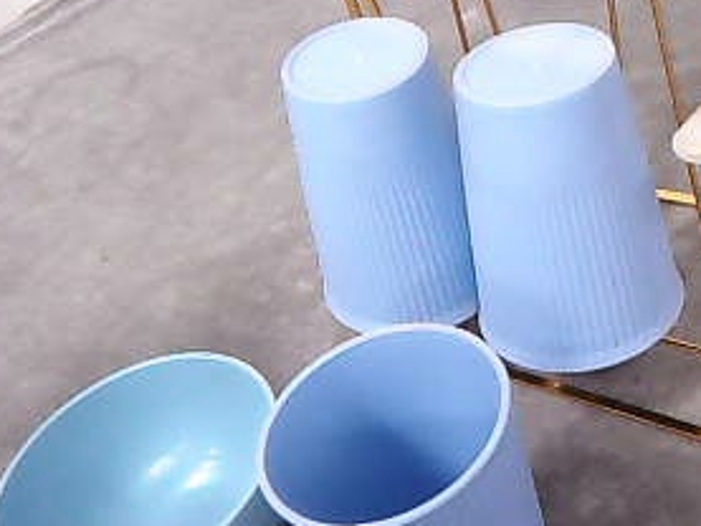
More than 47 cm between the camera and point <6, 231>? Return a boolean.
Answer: true
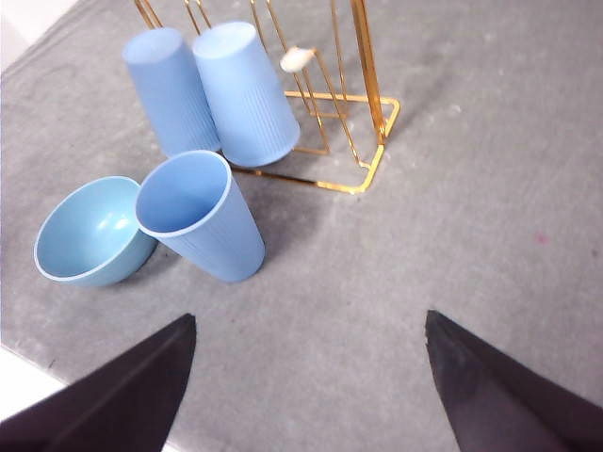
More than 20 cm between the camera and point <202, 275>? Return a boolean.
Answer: true
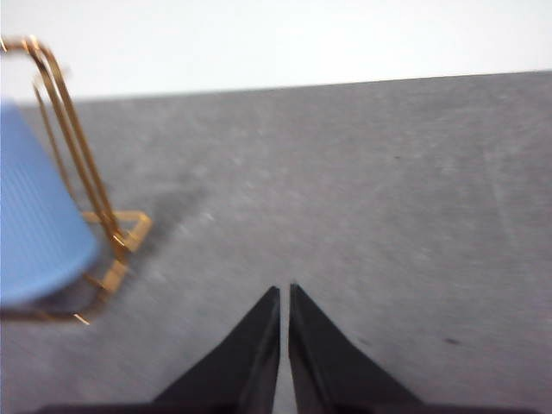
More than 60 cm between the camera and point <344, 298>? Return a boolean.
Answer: false
